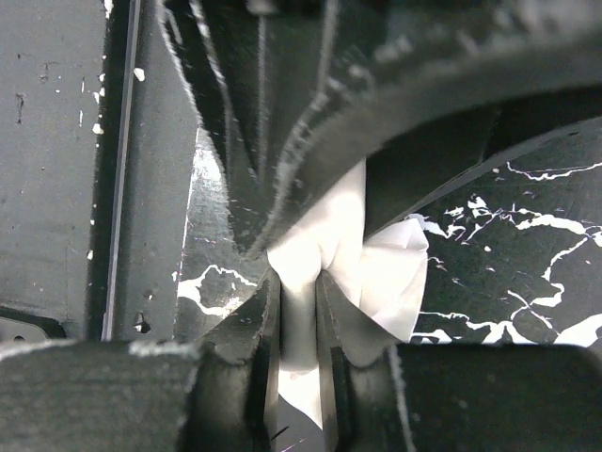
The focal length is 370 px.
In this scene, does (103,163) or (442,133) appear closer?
(442,133)

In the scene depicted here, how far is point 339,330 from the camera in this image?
83 mm

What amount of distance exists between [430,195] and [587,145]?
0.076 m

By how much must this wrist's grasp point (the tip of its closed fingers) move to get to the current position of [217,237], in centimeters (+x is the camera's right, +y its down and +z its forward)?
(-3.6, -1.6, 1.2)

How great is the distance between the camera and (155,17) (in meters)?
0.162

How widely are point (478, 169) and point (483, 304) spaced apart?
73mm

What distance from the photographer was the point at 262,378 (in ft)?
0.235

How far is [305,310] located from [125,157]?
0.116 meters

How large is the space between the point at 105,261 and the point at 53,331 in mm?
41

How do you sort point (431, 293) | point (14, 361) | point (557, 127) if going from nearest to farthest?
point (14, 361) < point (557, 127) < point (431, 293)

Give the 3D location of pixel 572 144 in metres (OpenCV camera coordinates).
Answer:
(0.103, -0.033, 0.140)

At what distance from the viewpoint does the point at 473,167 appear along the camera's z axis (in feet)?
0.330

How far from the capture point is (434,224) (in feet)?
0.495

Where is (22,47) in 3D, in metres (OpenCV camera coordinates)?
(-0.119, -0.077, 0.154)

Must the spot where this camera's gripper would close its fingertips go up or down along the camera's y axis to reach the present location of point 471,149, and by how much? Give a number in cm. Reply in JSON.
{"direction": "up", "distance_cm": 4.1}

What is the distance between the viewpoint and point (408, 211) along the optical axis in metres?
0.126

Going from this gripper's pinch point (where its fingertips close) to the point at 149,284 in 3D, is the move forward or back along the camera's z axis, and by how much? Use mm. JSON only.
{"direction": "forward", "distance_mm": 38}

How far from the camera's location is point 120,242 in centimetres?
18.5

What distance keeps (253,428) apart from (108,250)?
144mm

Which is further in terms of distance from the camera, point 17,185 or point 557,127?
point 17,185

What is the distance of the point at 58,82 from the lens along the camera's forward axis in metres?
0.156

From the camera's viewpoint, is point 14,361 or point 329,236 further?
point 329,236

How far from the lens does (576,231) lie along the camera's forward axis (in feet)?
0.476

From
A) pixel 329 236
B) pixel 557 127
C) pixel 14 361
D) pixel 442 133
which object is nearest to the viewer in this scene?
pixel 14 361

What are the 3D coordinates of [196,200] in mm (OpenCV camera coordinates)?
(-47, -13, 159)

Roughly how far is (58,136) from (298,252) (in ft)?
0.398

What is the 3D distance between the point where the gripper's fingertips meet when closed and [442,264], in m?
0.059
